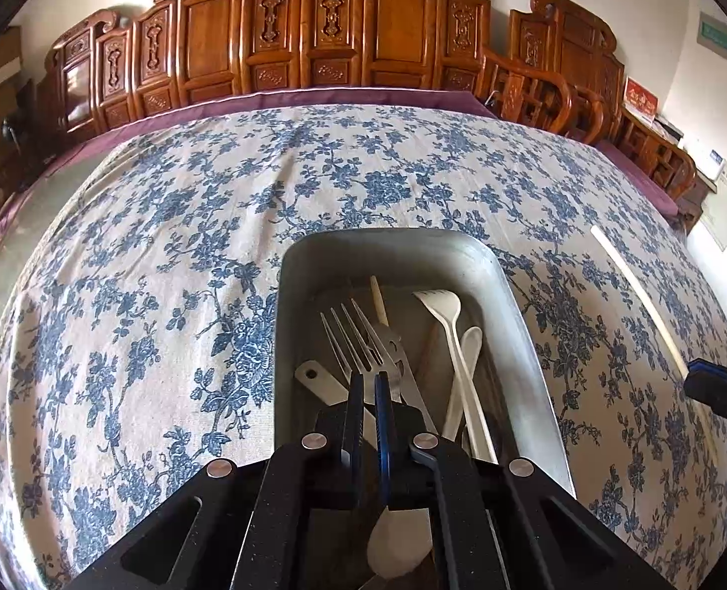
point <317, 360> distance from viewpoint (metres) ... 0.179
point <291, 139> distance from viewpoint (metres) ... 0.359
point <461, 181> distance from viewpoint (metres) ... 0.318
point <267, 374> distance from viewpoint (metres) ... 0.173
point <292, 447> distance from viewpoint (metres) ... 0.075
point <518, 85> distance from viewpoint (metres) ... 0.691
